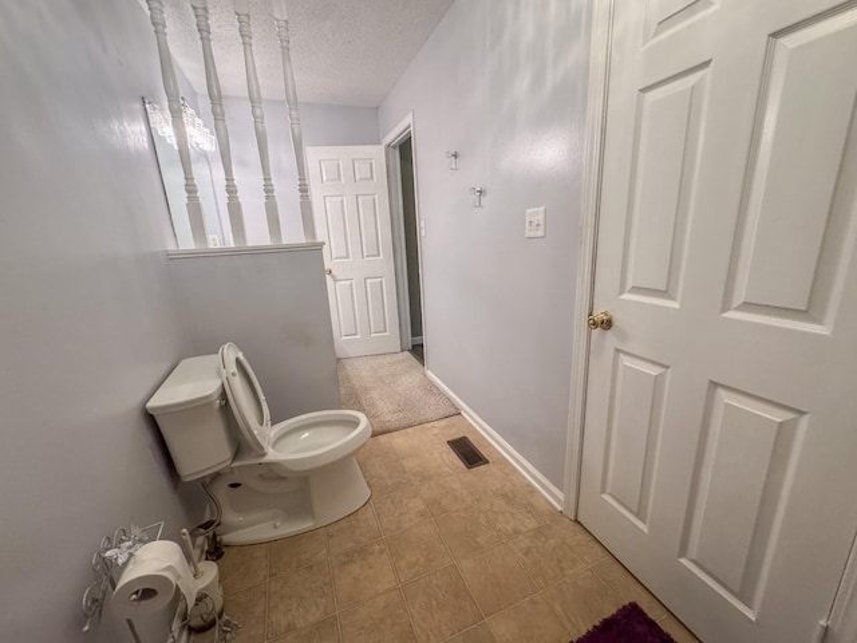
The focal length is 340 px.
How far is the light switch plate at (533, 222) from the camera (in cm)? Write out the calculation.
Edge pixels: (535, 206), (535, 238)
Physical span ≈ 13.0 cm
Span in pixels = 238 − 206 = 32 px
Distance = focal length × physical span / span in pixels = 340 × 13.0 / 32 = 138.1 cm
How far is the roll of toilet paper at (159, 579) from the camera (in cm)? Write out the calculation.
Edge pixels: (112, 593), (196, 593)
Physical span ≈ 17.0 cm
Span in pixels = 196 − 112 = 84 px
Distance = focal length × physical span / span in pixels = 340 × 17.0 / 84 = 68.8 cm
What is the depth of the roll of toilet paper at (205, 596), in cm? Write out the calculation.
Edge pixels: (215, 562), (201, 632)
Physical span ≈ 22.5 cm
Span in pixels = √((215 − 201)² + (632 − 562)²) = 71 px
Distance = focal length × physical span / span in pixels = 340 × 22.5 / 71 = 107.7 cm
